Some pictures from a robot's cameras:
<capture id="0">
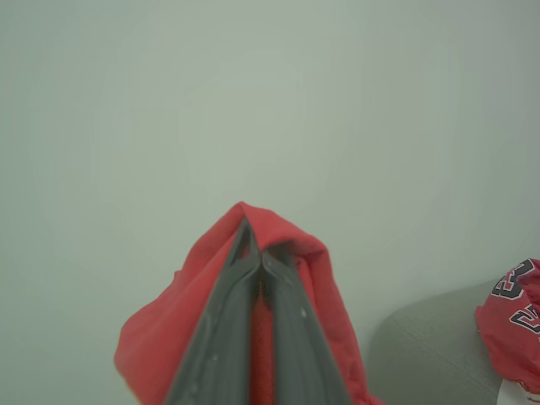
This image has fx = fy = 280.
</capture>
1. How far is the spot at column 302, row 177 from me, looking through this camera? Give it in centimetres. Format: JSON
{"estimate_cm": 60.4}
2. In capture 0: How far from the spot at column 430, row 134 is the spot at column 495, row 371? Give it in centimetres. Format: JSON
{"estimate_cm": 50.8}
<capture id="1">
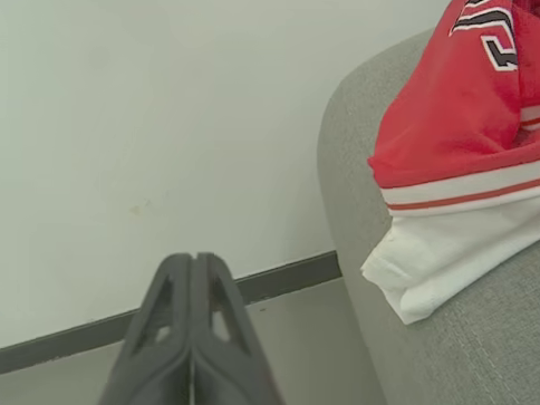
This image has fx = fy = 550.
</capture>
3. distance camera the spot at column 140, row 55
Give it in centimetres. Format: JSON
{"estimate_cm": 61.1}
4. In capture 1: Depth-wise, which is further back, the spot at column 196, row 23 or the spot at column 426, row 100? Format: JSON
{"estimate": "spot at column 196, row 23"}
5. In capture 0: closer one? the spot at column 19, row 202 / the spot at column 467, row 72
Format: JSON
{"estimate": "spot at column 19, row 202"}
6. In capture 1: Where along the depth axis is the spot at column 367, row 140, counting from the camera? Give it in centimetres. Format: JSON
{"estimate_cm": 45.6}
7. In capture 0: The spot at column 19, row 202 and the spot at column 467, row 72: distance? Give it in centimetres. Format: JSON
{"estimate_cm": 99.9}
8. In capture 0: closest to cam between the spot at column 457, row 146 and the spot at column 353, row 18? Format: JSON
{"estimate": "spot at column 353, row 18"}
